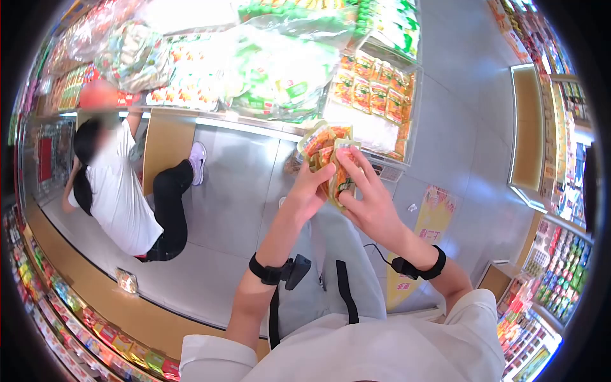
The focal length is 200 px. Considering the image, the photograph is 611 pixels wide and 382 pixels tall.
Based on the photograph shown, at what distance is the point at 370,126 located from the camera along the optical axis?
0.51m

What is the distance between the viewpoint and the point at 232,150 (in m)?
1.10

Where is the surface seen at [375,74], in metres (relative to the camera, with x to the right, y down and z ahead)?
(0.213, -0.333, 0.454)

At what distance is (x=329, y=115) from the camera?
472 mm

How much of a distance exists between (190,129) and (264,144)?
0.46 metres

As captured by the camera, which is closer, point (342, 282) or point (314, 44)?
point (314, 44)

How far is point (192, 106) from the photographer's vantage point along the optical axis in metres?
0.43

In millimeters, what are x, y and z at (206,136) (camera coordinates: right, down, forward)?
(-562, -334, 1049)

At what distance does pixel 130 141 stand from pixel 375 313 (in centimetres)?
108.9

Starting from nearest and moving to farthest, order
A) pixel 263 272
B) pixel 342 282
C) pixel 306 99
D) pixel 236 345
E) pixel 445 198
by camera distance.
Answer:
pixel 236 345 → pixel 263 272 → pixel 306 99 → pixel 342 282 → pixel 445 198

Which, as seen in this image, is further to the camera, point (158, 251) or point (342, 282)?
point (158, 251)

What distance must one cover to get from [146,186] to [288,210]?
0.71m

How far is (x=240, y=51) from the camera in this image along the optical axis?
322 mm

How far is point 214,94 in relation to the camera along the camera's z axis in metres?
0.41

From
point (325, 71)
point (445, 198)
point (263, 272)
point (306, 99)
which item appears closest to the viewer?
point (263, 272)

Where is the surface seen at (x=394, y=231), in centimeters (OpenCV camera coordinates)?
(13.7, 5.7, 26.1)

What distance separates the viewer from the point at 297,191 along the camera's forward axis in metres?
0.29

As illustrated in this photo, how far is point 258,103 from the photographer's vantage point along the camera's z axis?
0.40 m

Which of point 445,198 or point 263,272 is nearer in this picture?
point 263,272

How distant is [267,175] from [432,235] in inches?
58.28

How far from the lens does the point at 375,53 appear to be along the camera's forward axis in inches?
17.07

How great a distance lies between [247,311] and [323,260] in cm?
48.6

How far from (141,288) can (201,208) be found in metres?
1.30
